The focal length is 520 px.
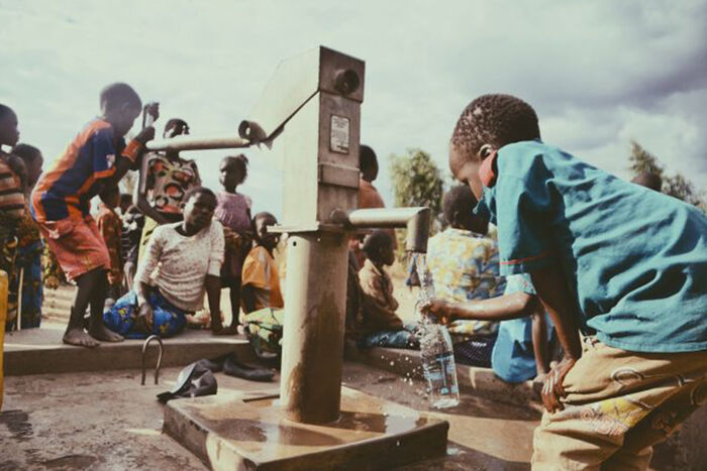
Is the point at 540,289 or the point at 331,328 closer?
the point at 540,289

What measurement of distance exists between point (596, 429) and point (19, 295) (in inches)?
174

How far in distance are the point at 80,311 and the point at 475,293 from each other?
2.82 meters

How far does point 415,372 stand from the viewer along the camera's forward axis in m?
3.99

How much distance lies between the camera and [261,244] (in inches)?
210

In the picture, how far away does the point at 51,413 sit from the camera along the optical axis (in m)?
2.53

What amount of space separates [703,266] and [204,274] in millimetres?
3914

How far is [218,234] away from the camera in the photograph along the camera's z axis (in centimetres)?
469

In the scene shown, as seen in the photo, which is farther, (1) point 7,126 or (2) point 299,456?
(1) point 7,126

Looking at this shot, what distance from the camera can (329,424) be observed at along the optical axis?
7.50ft

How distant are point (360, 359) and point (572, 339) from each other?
2961 millimetres

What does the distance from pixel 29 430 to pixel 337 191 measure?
1712mm

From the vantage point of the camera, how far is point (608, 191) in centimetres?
158

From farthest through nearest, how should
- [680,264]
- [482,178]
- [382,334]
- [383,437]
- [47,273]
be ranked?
[47,273] > [382,334] > [383,437] > [482,178] > [680,264]

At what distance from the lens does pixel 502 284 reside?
4020 mm

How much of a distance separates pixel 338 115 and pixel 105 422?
71.1 inches

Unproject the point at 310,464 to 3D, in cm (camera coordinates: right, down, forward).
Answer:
(-16, 84, 191)

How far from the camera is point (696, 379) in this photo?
1457mm

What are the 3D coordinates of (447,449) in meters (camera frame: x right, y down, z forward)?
(0.45, 1.03, 2.51)

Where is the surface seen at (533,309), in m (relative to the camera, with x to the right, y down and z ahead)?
(0.74, 0.30, 2.15)

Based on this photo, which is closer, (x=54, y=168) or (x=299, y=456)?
(x=299, y=456)

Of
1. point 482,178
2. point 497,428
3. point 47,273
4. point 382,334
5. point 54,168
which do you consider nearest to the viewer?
point 482,178

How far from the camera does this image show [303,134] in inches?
92.7
